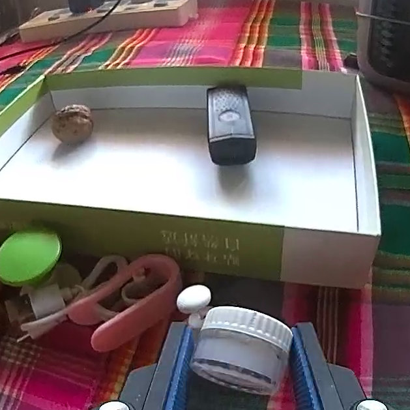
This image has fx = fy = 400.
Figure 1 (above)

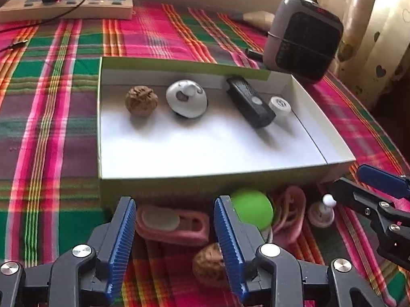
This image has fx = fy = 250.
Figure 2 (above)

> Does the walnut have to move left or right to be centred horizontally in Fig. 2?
right
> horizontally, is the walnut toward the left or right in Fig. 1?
left
